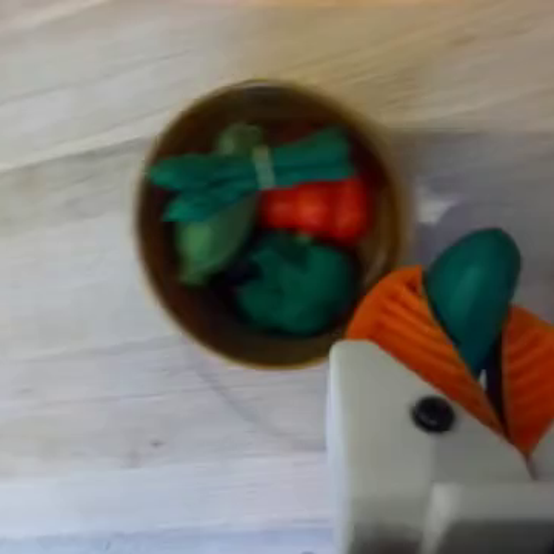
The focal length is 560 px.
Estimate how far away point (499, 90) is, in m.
0.330
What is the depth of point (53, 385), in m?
0.413
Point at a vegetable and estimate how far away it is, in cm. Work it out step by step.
Position in the image: (319, 208)
Opposite edges: (260, 210), (368, 210)
Span in pixels = 368 - 260 = 108 px
Physical span: about 5.9 cm
Depth = focal length * physical span / span in pixels = 560 * 5.9 / 108 = 30.6 cm
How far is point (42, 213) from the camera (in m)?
0.400
